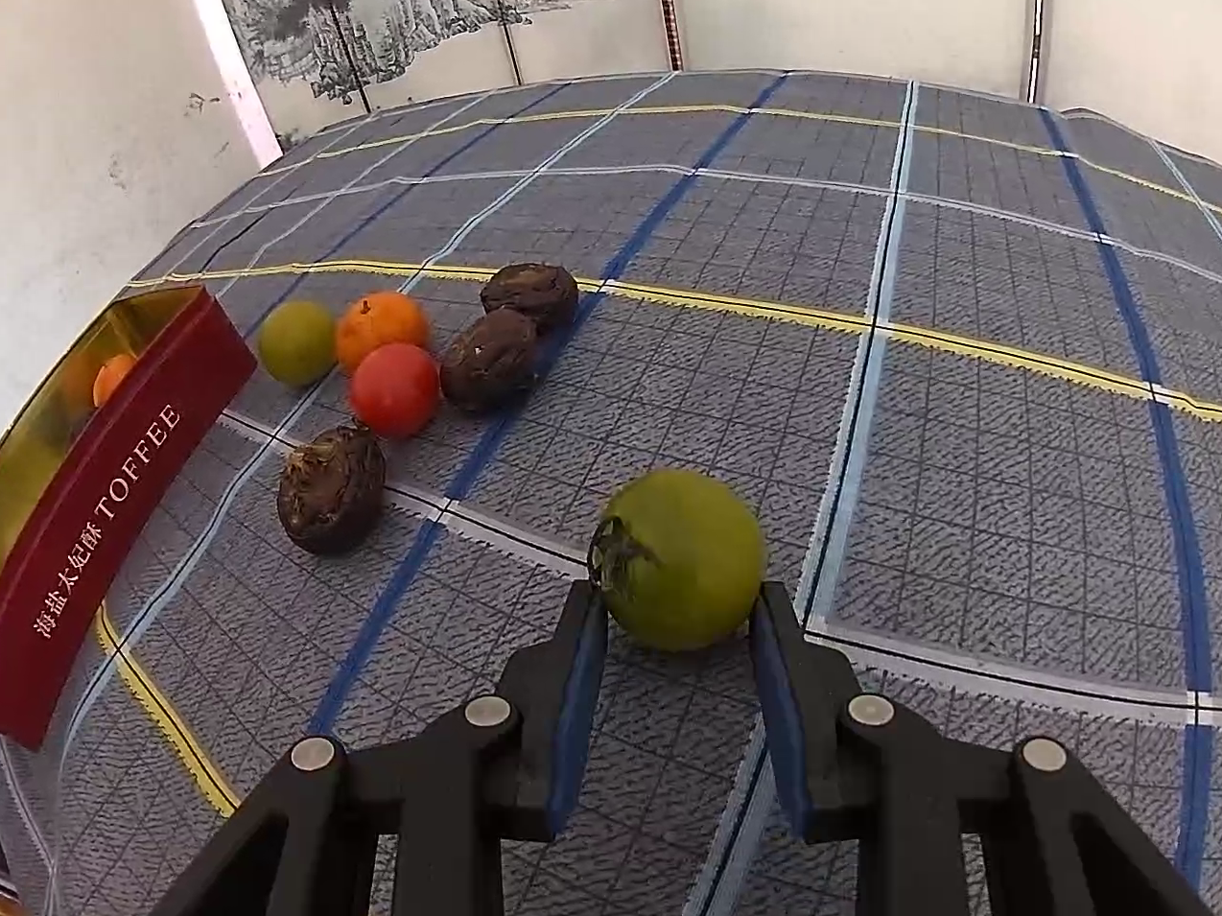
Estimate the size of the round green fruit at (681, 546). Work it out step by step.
Physical size ≈ 3.7 cm
Edge pixels: (645, 648), (708, 475)
Apparent size = √((708 − 645)² + (648 − 475)²) = 184 px
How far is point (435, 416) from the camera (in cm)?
18.7
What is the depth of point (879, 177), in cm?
26.0
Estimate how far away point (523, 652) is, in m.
0.095
